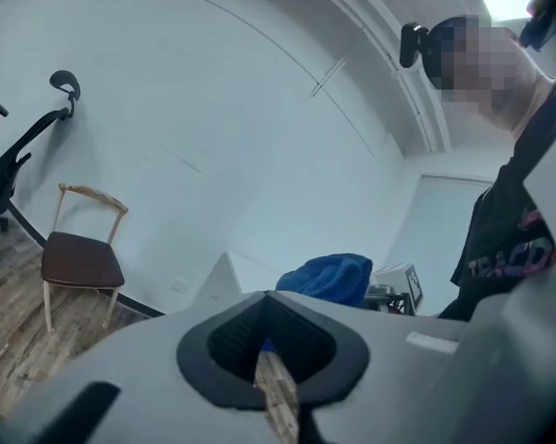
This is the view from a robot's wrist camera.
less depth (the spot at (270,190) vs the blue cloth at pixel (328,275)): blue cloth at pixel (328,275)
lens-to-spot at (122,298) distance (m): 0.730
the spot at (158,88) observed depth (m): 0.580
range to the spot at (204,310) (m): 0.080
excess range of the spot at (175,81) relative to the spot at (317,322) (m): 0.542
